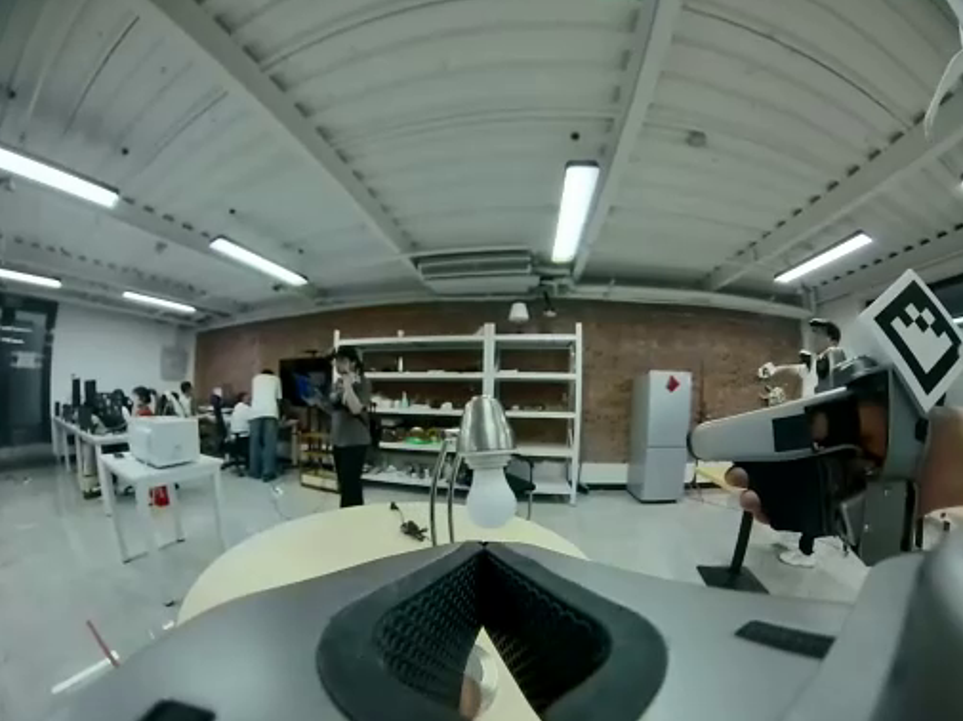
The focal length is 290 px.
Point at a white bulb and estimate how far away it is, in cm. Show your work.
Location: (489, 502)
Endpoints: (491, 468), (491, 527)
Span in pixels = 527 − 468 = 59 px
Actual span ≈ 5.7 cm
Distance = focal length × actual span / span in pixels = 290 × 5.7 / 59 = 28.0 cm
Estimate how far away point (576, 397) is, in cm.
292.4
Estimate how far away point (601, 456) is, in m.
3.508
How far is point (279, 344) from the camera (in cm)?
419.3
